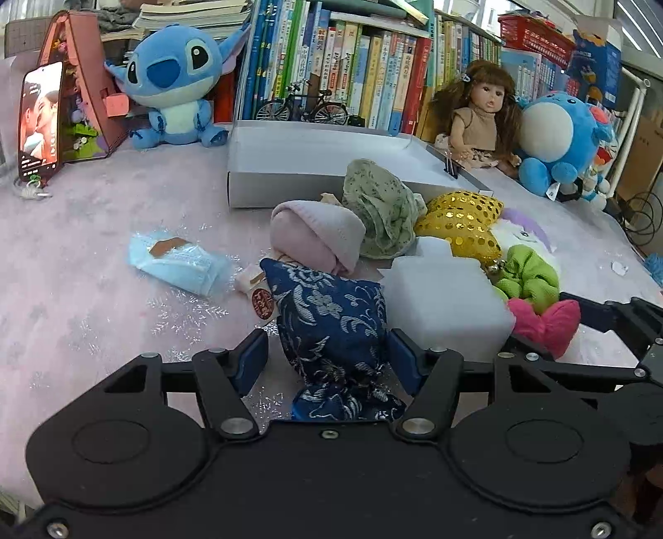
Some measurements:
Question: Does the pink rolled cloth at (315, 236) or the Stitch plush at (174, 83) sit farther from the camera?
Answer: Stitch plush

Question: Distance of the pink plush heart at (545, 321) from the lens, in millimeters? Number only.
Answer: 159

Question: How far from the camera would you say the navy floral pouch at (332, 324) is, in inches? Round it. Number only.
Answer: 5

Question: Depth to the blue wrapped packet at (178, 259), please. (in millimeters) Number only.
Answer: 190

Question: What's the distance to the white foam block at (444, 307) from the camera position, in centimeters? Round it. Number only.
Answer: 14

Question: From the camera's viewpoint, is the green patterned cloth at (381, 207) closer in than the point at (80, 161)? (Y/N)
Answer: Y

